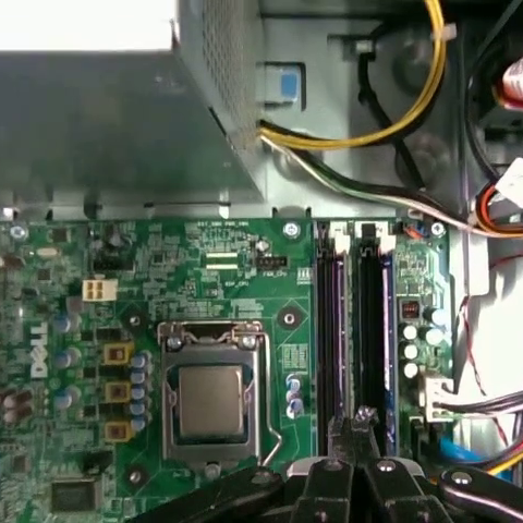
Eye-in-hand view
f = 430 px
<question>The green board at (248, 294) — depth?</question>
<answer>21.2 cm</answer>
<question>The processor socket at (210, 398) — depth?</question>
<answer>20.4 cm</answer>
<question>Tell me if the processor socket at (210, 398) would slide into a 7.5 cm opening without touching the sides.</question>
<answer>Yes</answer>
